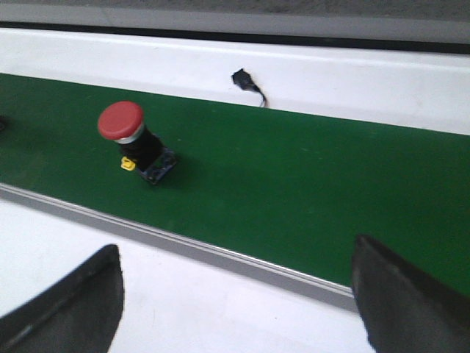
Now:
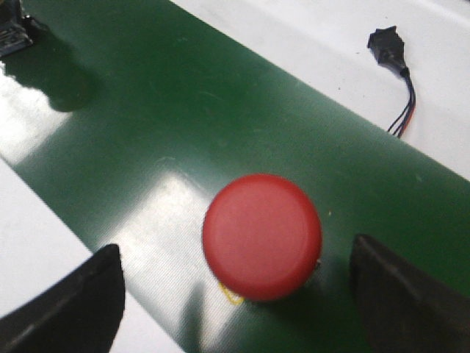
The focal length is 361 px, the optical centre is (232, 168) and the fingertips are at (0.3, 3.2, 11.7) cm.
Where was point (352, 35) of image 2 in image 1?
[224, 81]
